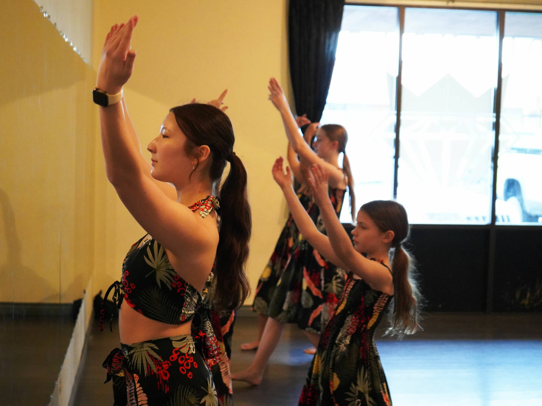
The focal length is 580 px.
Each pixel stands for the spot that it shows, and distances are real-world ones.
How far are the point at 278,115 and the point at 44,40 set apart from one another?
331cm

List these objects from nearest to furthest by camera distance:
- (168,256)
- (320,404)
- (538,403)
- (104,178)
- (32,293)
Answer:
(168,256) → (32,293) → (320,404) → (538,403) → (104,178)

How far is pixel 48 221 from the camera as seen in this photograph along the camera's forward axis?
6.59 feet

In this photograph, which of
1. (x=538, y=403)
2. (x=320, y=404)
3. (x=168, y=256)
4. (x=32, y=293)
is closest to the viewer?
(x=168, y=256)

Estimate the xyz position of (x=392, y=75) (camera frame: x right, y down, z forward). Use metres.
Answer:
(1.10, -1.16, 5.31)

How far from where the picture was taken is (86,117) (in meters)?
3.73

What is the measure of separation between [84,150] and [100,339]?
4.69ft

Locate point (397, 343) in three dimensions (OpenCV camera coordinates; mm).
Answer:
(948, 1054, 4382)

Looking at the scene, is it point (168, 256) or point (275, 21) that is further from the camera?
point (275, 21)

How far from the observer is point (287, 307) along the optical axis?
11.7 feet

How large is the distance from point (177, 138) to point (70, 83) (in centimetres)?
150

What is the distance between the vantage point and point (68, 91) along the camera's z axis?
2593mm

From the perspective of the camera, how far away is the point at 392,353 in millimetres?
4115

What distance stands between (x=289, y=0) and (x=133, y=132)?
11.7ft

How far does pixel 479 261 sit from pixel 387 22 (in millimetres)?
2342

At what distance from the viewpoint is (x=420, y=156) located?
5375 millimetres

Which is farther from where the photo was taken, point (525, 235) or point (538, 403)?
point (525, 235)

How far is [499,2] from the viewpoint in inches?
210

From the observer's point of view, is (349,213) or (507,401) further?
(349,213)

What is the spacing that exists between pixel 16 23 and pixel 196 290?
0.79m

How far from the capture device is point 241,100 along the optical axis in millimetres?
5009

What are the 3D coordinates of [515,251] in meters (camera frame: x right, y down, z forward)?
(2.26, 0.45, 5.43)

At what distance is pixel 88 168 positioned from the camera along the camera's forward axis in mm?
4064
